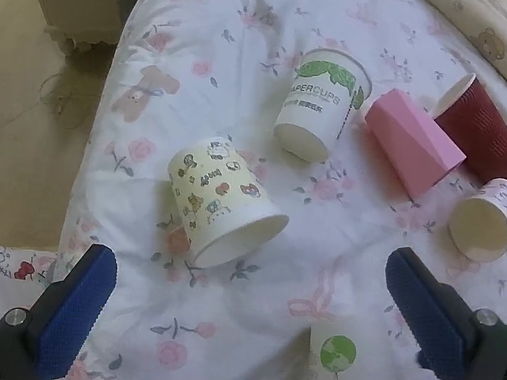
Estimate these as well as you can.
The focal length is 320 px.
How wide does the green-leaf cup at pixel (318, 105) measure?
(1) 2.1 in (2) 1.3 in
1
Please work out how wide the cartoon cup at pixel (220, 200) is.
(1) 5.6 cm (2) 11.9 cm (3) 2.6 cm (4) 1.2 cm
1
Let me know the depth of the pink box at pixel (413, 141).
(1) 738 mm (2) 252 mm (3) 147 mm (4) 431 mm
2
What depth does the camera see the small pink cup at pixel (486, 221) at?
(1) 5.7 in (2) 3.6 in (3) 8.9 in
3
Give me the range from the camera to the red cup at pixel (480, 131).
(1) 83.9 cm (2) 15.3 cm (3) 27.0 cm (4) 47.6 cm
3
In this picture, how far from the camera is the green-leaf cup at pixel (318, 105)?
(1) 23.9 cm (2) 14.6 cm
1
